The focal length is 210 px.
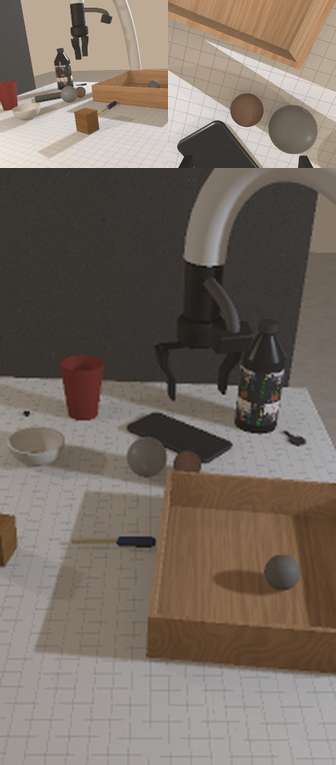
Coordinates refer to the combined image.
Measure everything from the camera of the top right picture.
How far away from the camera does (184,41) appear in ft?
0.789

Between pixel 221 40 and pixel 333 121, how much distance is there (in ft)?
0.582

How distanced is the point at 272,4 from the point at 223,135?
0.173m

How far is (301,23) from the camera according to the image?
229 mm

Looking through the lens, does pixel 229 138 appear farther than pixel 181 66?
Yes

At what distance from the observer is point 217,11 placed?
0.225 meters

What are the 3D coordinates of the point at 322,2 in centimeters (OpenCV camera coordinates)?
(6.2, -7.2, 18.7)

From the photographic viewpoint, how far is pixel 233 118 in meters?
0.241

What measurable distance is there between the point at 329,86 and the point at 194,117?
178 millimetres

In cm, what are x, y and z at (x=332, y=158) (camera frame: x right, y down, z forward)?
(11.4, 10.5, 29.8)

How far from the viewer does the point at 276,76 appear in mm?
255

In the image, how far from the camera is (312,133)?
225mm

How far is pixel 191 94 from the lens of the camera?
0.869 ft

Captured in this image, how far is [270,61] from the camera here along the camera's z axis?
9.77 inches

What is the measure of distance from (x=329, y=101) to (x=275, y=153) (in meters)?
0.105
